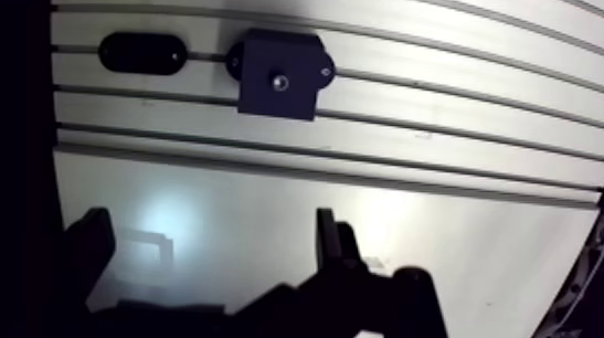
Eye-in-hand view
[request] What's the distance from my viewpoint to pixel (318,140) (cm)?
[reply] ~49.6 cm
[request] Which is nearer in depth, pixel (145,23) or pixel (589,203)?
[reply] pixel (145,23)
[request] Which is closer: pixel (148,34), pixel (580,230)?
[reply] pixel (148,34)
